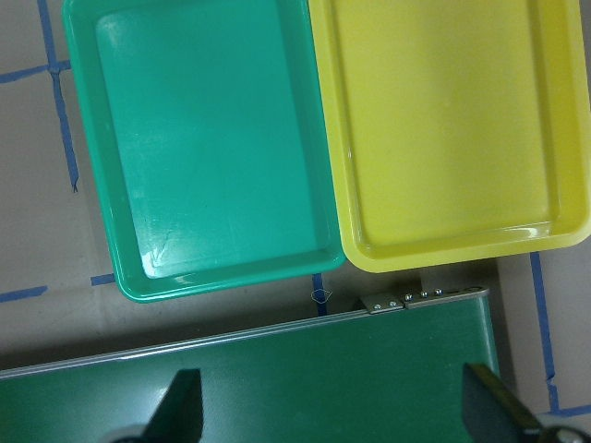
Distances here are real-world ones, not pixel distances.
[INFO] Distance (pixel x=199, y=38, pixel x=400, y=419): 0.435 m
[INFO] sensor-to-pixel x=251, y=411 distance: 0.412 m
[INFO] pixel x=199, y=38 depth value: 0.454 m
